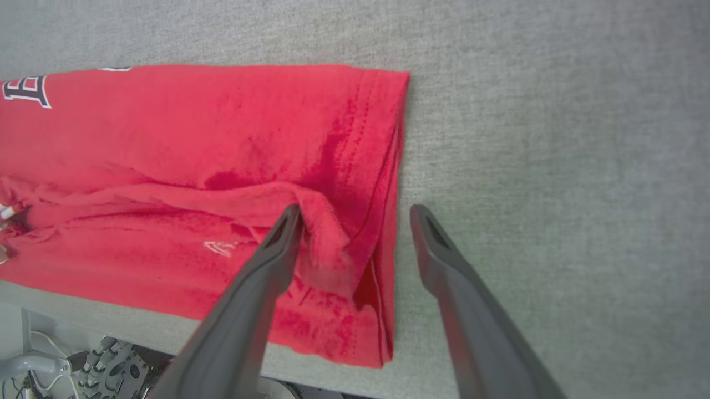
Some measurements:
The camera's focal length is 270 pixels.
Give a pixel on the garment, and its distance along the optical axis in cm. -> 194,144, 13.3 cm
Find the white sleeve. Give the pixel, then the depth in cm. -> not in frame
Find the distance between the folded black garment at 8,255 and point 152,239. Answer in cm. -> no folded black garment in view
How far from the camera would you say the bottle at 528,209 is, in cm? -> not in the image
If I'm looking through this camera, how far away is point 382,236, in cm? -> 11.7
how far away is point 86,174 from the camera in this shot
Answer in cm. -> 16.1
